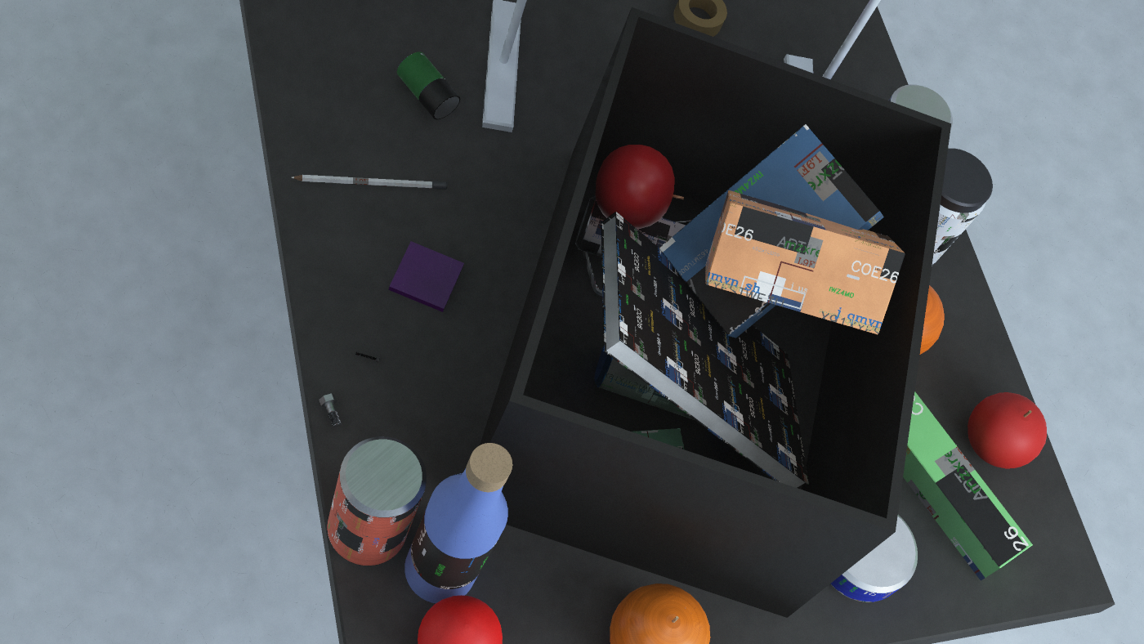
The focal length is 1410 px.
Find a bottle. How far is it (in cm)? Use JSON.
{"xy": [460, 526], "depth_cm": 102.3}
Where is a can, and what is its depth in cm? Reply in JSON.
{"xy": [376, 500], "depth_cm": 105.6}
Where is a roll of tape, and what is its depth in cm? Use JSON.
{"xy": [698, 23], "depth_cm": 150.0}
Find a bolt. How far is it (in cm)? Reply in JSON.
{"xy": [331, 409], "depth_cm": 120.3}
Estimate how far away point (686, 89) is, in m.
1.275
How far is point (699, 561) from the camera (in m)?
1.166
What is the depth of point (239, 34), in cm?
221.4
